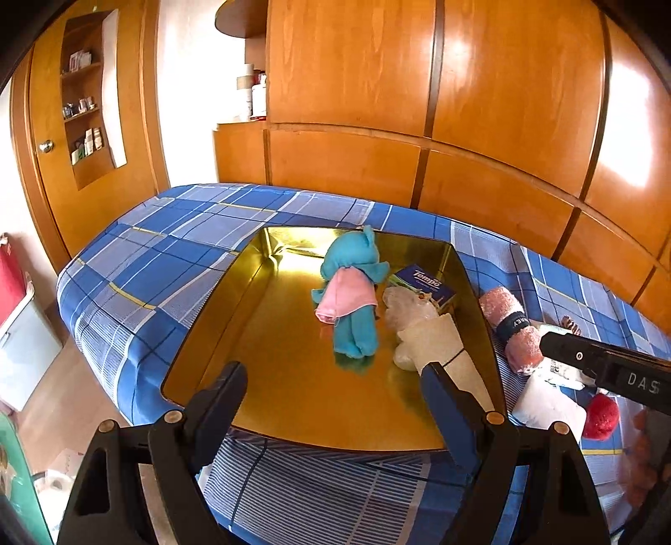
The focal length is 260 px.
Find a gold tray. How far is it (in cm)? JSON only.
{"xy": [294, 398], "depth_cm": 21.8}
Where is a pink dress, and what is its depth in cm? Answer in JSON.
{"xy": [352, 298], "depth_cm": 25.5}
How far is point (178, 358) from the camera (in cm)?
18.5
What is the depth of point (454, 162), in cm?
43.6
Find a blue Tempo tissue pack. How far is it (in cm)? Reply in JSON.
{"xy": [424, 283], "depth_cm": 29.2}
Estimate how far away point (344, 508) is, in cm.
14.4
